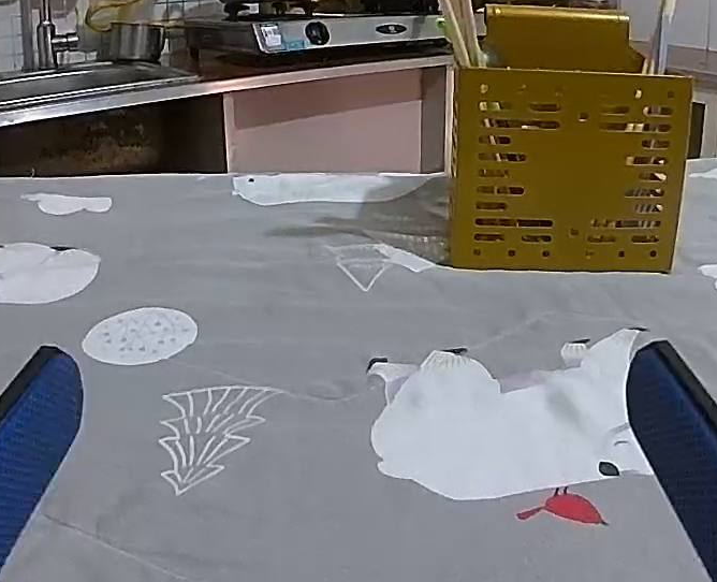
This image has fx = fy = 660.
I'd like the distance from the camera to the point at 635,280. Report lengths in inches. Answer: Looks like 16 in.
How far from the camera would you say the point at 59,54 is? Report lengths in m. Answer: Close to 1.36 m.
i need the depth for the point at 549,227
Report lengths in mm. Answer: Close to 409 mm.
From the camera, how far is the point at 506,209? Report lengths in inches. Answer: The point at 506,209 sits about 16 in away.
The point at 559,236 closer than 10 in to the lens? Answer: No
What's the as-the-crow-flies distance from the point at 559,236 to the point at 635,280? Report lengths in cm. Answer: 6 cm
